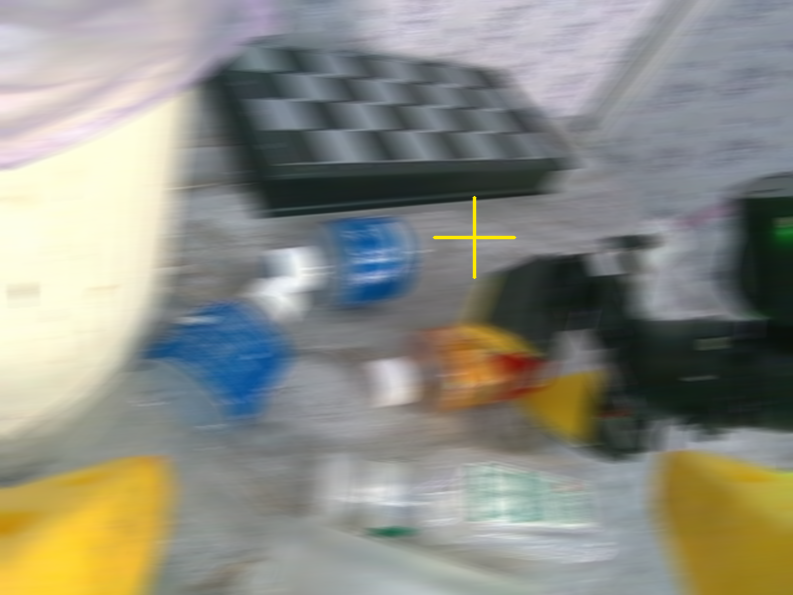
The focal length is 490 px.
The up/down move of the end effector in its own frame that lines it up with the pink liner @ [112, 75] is 70 millimeters up.
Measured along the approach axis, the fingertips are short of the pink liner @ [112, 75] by 38 millimeters.
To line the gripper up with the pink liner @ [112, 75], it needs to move 61 millimeters left.
